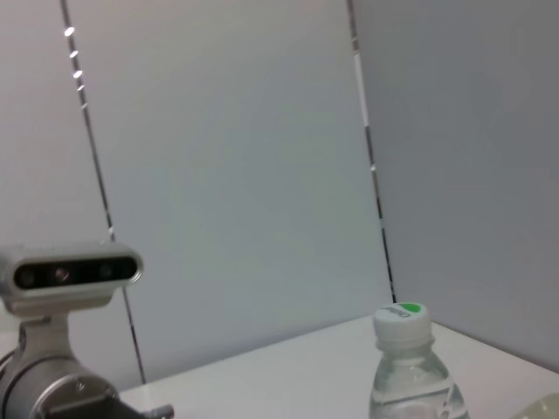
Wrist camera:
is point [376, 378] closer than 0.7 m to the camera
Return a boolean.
true

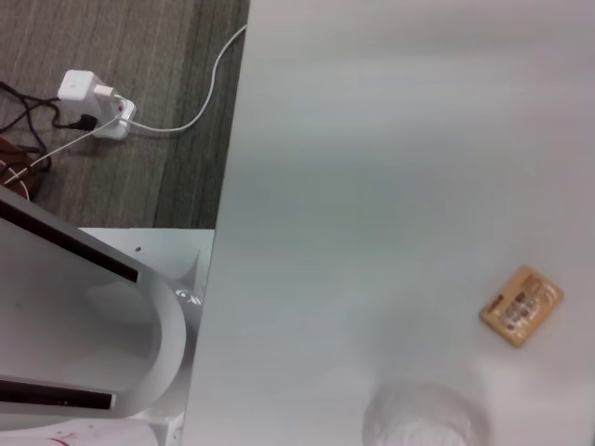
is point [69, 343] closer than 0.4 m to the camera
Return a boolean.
false

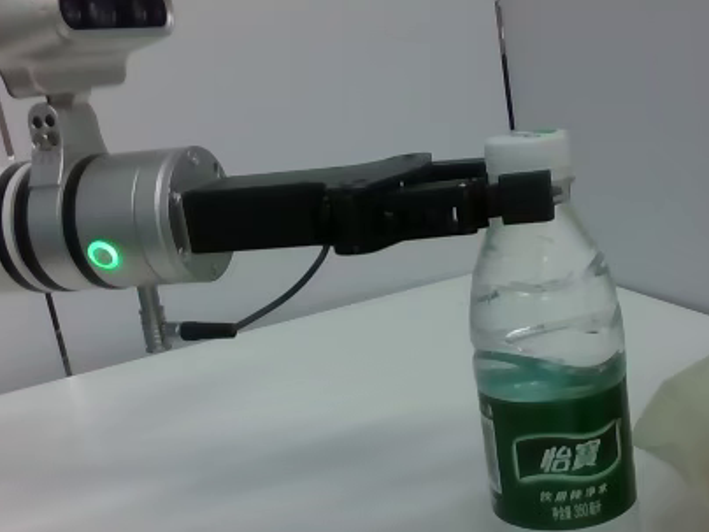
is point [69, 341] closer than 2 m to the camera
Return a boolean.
true

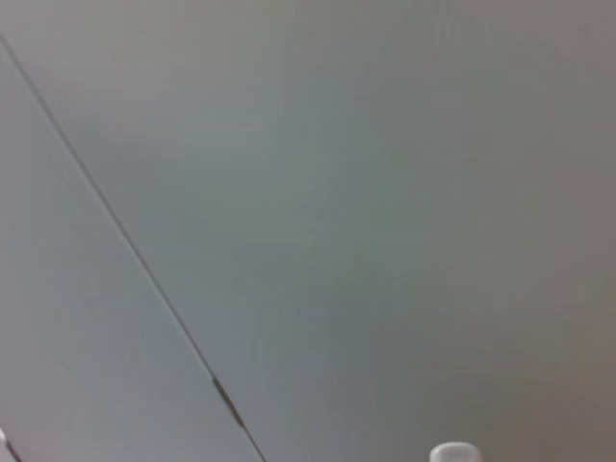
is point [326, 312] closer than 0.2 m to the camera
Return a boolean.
false

